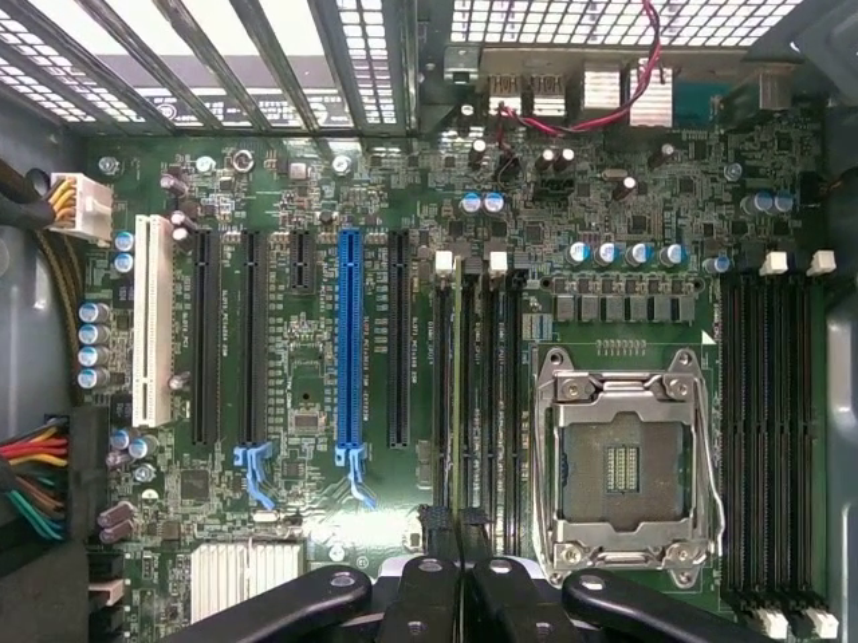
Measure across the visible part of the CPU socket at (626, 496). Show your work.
Actual span: about 8.4 cm
Edge pixels: (626, 568), (628, 371)
Apparent span = sqrt((628 - 626)^2 + (568 - 371)^2) = 197 px
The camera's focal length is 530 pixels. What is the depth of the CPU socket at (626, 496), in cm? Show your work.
Depth = focal length * actual span / apparent span = 530 * 8.4 / 197 = 22.6 cm
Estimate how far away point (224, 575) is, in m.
0.216
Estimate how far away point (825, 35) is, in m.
0.178
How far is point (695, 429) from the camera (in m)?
0.226
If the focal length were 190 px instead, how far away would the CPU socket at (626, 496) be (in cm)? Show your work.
Depth = focal length * actual span / apparent span = 190 * 8.4 / 197 = 8.1 cm
